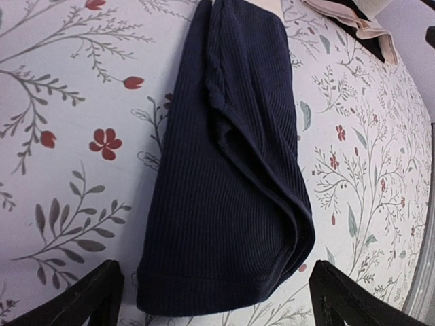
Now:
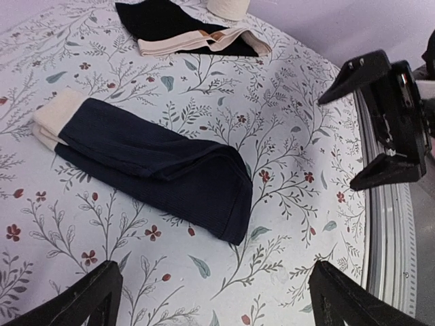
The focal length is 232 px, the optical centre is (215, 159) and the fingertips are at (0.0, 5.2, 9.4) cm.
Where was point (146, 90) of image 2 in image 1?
[308, 40]
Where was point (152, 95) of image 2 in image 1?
[314, 49]
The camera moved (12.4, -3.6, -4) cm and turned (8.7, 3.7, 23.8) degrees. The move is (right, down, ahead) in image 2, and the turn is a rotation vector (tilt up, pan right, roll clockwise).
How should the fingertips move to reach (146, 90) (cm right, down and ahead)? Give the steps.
Same point in image 1: (308, 40)
Lens distortion: too large to triangulate
Depth by eye: about 28.5 cm
Right of the camera: about -9.0 cm
Down from the camera: about -9.0 cm
Offset = (right, down, depth) - fingertips = (-9.0, -9.0, 28.5) - (0.0, 5.2, 9.4) = (-9.0, -14.2, 19.1) cm
Would the fingertips close on that exact spot? no
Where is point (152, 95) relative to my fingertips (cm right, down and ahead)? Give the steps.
Same point in image 1: (314, 49)
Lens distortion: too large to triangulate
Depth by eye: about 28.4 cm
Right of the camera: about -8.1 cm
Down from the camera: about -8.3 cm
Offset = (right, down, depth) - fingertips = (-8.1, -8.3, 28.4) - (0.0, 5.2, 9.4) = (-8.1, -13.5, 19.0) cm
Would the fingertips close on that exact spot? no
